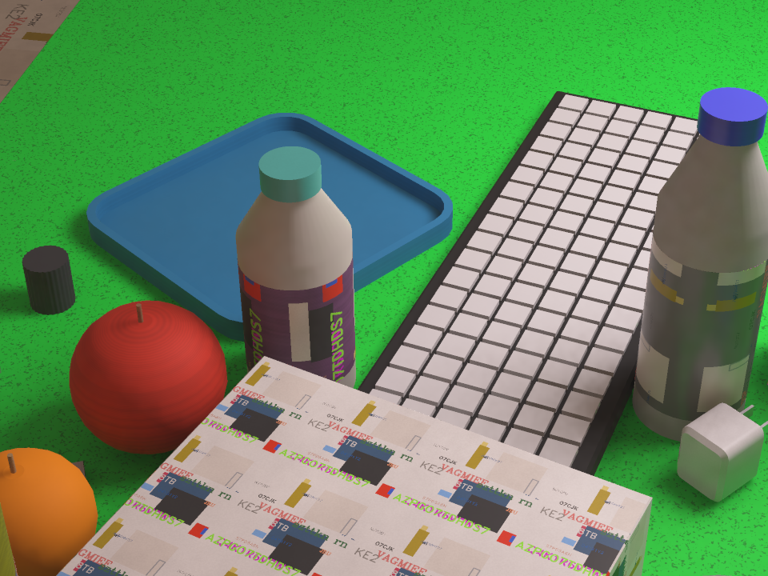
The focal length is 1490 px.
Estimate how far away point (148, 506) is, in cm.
65.1
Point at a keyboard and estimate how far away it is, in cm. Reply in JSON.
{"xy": [544, 287], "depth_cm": 83.9}
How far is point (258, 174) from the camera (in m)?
0.956
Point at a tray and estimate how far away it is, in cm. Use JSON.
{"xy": [218, 186], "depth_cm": 94.5}
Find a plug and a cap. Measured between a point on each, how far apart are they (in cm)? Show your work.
Plug: pixel (721, 450), depth: about 70.8 cm
Cap: pixel (49, 280), depth: about 83.4 cm
Gap in the image plane: about 35.7 cm
Depth gap = 83.4 - 70.8 = 12.6 cm
Straight-line distance = sqrt(gap in the image plane^2 + depth gap^2) = sqrt(35.7^2 + 12.6^2) = 37.9 cm
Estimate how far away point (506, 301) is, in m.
0.831
